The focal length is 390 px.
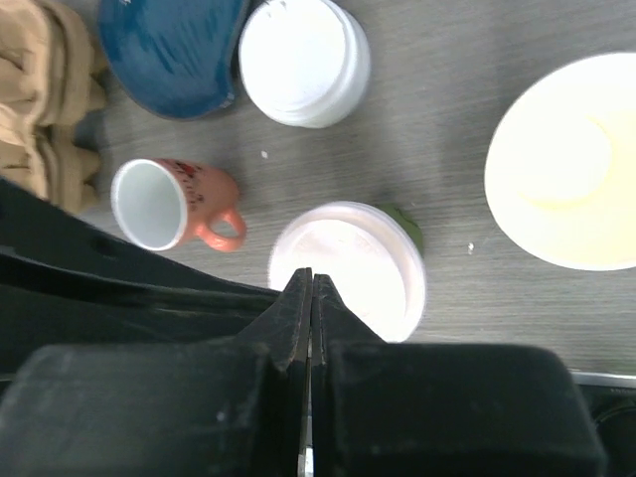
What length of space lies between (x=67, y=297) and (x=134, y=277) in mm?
19

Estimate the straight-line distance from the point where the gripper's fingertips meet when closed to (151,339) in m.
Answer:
0.059

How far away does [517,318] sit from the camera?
0.288 m

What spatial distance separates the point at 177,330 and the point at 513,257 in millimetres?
244

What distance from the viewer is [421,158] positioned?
0.952 ft

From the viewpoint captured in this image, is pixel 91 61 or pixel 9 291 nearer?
pixel 9 291

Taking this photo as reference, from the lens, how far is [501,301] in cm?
29.0

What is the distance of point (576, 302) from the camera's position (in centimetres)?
27.1

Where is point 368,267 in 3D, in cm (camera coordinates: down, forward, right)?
(1.5, 19.4, 2.4)

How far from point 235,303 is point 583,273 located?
0.248 meters

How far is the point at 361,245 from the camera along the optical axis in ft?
0.635

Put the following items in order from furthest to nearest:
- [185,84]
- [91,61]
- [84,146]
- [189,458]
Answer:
[84,146], [91,61], [185,84], [189,458]

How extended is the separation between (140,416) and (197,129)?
362 millimetres

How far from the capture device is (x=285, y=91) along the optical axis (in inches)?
10.76

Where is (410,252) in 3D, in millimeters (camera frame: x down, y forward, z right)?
(7, 193, 45)

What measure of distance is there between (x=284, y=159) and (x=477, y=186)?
0.156 meters

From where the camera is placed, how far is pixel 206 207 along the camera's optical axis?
296mm

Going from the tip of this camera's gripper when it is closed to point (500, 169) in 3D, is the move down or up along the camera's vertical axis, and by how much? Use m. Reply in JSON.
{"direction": "up", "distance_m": 0.049}

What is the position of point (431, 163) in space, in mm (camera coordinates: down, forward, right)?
(-55, 288, 83)

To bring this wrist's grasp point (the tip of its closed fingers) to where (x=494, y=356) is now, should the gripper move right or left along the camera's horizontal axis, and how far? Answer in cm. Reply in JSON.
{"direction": "right", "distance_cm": 1.8}

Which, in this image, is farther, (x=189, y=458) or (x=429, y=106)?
(x=429, y=106)

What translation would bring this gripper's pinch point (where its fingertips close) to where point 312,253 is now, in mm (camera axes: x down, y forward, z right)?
(-9, 58, -1)

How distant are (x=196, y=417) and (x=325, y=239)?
0.566 ft

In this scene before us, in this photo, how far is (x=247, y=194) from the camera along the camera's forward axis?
0.354 meters

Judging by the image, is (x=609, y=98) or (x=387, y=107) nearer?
(x=609, y=98)

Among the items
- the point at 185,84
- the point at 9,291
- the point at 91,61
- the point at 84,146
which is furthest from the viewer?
the point at 84,146

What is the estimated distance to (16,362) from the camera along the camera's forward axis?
0.089 metres
